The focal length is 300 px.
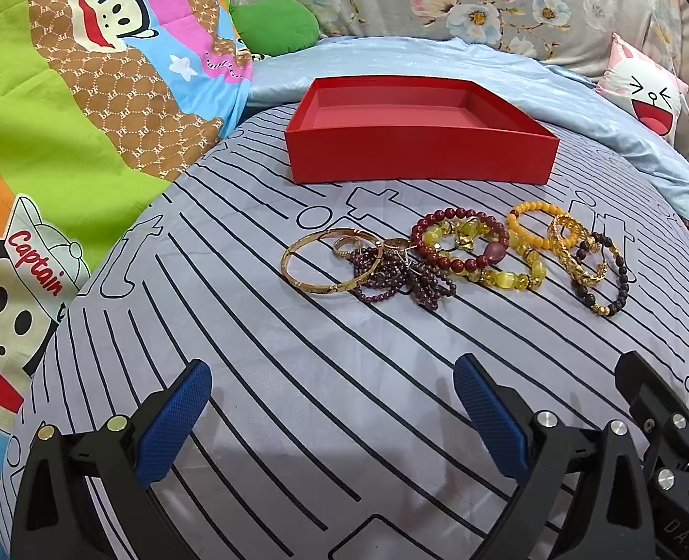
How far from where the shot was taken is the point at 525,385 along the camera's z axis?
0.120m

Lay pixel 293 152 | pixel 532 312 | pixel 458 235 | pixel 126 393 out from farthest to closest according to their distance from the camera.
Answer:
pixel 293 152
pixel 458 235
pixel 532 312
pixel 126 393

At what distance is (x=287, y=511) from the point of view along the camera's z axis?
0.300ft

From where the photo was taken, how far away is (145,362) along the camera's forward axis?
0.450 feet

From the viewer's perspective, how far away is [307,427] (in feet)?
0.385

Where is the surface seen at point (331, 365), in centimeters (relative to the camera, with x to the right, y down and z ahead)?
(-0.6, 4.1, 13.7)

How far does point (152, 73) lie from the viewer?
0.951 ft

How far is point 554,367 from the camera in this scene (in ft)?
0.405

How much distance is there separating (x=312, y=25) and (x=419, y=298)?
1.160 meters

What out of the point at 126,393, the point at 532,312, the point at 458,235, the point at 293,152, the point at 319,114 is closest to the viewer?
the point at 126,393

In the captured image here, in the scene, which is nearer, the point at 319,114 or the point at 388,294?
the point at 388,294

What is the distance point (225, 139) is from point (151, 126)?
11.3 cm

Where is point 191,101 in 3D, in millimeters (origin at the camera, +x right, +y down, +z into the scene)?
(-243, -287, 371)

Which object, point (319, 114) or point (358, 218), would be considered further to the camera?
point (319, 114)

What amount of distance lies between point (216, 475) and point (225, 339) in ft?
0.237

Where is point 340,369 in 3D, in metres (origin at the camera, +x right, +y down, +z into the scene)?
(-0.002, 0.042, 0.136)

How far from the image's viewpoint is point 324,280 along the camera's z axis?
173 millimetres

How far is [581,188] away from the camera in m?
0.231

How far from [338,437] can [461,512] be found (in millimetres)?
64

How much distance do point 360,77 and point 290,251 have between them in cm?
32.8

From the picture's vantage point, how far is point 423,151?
0.217 metres

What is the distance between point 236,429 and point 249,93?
0.495 m

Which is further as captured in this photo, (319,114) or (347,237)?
(319,114)
